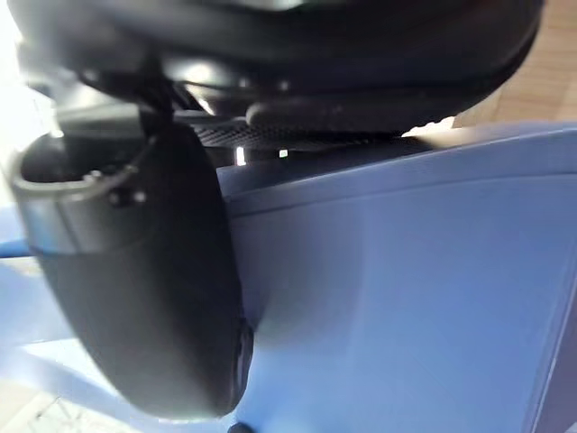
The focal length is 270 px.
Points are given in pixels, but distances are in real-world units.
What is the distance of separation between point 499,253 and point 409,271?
2.2cm

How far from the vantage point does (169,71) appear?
4.6 cm

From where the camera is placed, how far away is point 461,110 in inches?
2.32

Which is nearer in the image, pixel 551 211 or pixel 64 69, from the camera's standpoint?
pixel 64 69

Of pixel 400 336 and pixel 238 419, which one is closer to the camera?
pixel 400 336

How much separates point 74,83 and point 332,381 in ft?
0.33

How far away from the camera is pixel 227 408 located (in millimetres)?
72

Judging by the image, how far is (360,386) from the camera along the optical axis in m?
0.09

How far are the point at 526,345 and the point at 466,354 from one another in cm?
1.8

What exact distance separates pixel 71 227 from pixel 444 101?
0.07m

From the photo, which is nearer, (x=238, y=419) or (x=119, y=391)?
(x=119, y=391)

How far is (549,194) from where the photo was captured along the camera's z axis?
2.46 inches

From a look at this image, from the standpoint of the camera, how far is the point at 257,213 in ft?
0.22

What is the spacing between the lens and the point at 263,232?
0.223 feet

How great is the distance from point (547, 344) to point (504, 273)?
3.5 centimetres

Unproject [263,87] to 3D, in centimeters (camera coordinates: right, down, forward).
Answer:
(-0.6, -2.4, 5.0)

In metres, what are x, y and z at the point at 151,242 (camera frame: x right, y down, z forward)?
(-0.025, 0.004, 0.048)

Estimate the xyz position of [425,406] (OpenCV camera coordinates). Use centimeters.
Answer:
(4.6, 6.6, 9.5)

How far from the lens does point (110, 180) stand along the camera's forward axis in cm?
4.2

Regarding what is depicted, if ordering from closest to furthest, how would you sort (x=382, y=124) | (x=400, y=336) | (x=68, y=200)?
1. (x=68, y=200)
2. (x=382, y=124)
3. (x=400, y=336)

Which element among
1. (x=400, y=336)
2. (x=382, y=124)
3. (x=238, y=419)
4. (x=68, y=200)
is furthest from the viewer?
(x=238, y=419)

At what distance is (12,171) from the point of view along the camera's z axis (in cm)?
4.1
